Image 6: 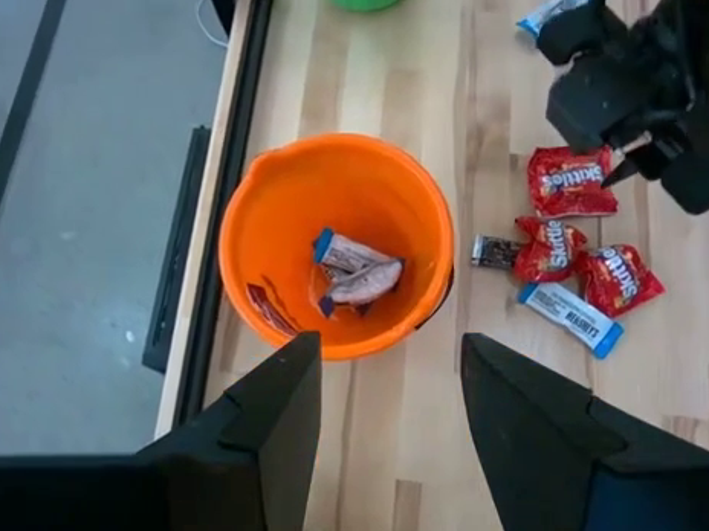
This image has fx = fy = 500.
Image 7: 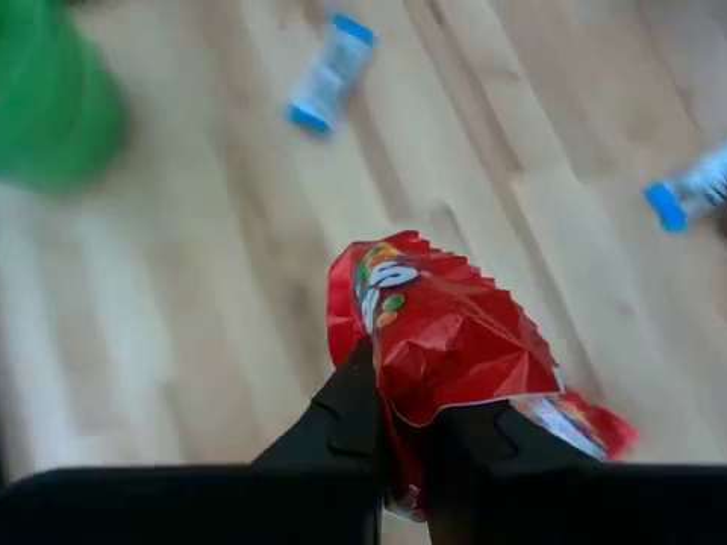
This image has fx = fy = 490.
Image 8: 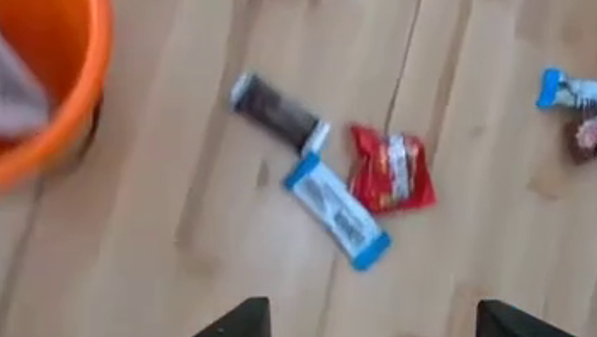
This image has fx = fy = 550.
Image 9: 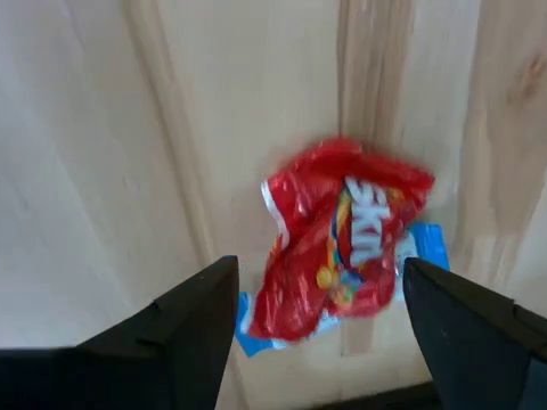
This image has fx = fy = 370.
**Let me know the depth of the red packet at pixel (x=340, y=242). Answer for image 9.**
115 mm

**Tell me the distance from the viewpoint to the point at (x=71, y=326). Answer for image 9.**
154 mm

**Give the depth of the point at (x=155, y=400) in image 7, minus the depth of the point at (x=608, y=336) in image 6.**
-97 mm

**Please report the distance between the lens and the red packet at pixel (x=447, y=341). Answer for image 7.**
83 mm

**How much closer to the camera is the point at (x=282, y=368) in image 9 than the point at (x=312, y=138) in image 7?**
170 mm

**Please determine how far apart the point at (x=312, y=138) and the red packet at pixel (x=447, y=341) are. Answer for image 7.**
305 mm

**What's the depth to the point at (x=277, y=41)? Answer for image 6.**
558 mm

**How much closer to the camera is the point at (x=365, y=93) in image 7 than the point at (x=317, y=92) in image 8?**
59 mm

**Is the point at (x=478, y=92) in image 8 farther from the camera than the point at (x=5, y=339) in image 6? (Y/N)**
N

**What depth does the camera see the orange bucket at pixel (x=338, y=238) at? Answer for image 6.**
445 mm

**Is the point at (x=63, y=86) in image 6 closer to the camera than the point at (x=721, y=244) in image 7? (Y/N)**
N

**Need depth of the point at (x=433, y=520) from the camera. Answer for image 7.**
80 mm

